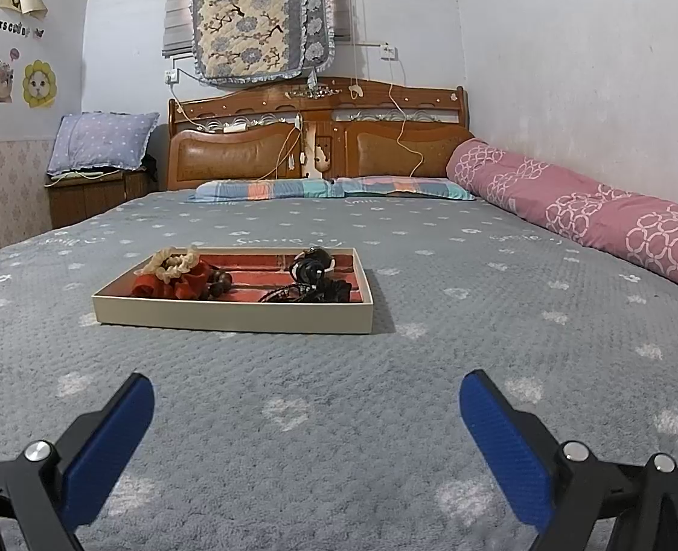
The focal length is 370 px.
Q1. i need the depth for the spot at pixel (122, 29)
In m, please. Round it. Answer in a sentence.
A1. The depth of the spot at pixel (122, 29) is 1.76m.

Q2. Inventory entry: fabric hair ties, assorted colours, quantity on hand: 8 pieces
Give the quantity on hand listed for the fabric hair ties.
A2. The listed quantity on hand is 8 pieces.

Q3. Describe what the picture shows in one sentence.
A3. A shallow box holding red and black items that look like hair ties sits on a bed with a grey patterned cover, with a wooden headboard behind it and two blue-padded gripper fingers in front.

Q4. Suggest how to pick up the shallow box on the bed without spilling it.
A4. Grip it gently and keep it level.

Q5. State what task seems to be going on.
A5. The gripper seems to be about to handle the small items in the shallow box.

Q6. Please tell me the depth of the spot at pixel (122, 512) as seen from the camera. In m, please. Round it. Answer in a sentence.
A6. From the lens, the spot at pixel (122, 512) is about 0.15m away.

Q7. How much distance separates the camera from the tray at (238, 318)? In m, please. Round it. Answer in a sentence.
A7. Relative to the camera, the tray at (238, 318) sits at a depth of 0.38m.

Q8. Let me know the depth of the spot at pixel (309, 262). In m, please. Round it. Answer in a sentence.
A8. In this image, the depth of the spot at pixel (309, 262) is roughly 0.48m.

